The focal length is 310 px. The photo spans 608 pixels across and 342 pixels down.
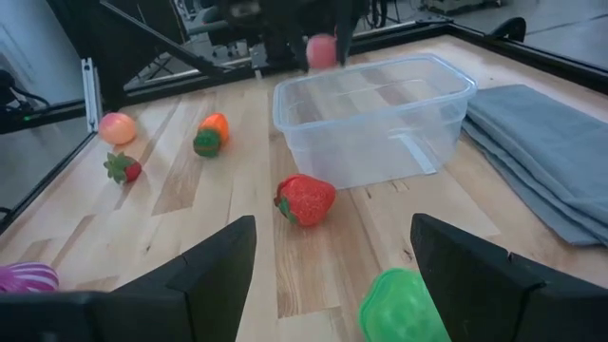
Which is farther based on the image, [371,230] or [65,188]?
[65,188]

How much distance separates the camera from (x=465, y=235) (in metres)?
0.085

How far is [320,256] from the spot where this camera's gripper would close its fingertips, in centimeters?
14.6

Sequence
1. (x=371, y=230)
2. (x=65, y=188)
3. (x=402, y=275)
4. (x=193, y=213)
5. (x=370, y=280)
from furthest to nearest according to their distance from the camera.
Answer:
(x=65, y=188) > (x=193, y=213) > (x=371, y=230) > (x=370, y=280) > (x=402, y=275)

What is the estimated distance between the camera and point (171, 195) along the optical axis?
355 mm

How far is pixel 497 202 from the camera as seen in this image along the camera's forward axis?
259 mm

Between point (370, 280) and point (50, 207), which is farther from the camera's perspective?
point (50, 207)

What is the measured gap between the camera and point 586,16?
3119 millimetres

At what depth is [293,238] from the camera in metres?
0.267

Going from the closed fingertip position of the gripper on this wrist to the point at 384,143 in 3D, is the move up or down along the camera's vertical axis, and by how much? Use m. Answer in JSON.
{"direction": "up", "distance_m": 0.044}

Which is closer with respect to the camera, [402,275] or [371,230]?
[402,275]

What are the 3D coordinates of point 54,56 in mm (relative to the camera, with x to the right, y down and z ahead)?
(-2562, -1199, 3131)

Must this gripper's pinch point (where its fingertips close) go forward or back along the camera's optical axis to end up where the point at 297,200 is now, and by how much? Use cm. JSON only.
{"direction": "forward", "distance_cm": 14.5}

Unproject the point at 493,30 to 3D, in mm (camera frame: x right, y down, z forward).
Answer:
(332, -252, 539)

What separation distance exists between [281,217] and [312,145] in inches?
2.99

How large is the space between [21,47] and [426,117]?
3998mm

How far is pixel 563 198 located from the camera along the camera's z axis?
23.6 centimetres

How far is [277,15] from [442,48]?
444 mm

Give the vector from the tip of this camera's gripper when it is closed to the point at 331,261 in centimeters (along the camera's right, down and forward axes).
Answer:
(1.0, 5.0, 13.2)

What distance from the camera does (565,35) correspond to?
2846mm

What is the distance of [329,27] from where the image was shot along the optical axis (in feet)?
0.883

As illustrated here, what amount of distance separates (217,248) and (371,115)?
193 millimetres

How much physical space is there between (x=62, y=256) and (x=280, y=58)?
51.8 centimetres

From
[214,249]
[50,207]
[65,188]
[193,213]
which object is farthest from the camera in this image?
[65,188]

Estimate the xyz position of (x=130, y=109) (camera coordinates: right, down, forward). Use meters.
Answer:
(-0.362, -0.133, 0.638)

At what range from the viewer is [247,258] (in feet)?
0.305

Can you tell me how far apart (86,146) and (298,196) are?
454mm
